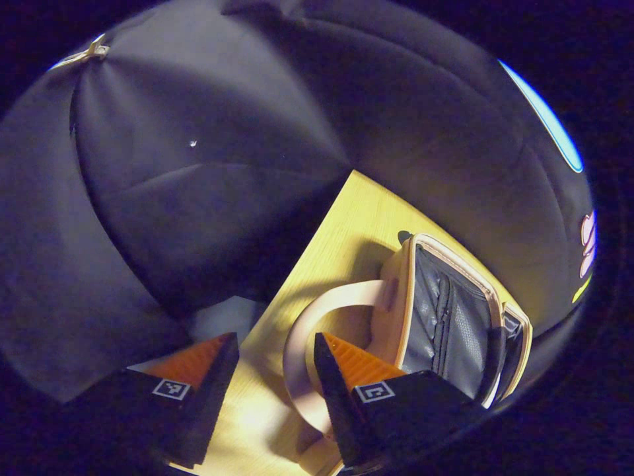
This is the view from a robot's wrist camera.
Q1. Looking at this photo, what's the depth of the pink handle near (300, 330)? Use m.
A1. Approximately 0.130 m.

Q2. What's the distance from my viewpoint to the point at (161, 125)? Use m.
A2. Around 0.187 m.

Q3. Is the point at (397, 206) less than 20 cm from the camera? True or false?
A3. False.

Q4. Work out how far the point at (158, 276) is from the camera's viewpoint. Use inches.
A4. 13.4 in, roughly.

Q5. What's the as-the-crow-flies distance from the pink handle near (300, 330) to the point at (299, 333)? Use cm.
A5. About 0.2 cm.

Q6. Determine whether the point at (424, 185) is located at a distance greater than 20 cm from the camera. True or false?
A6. True.

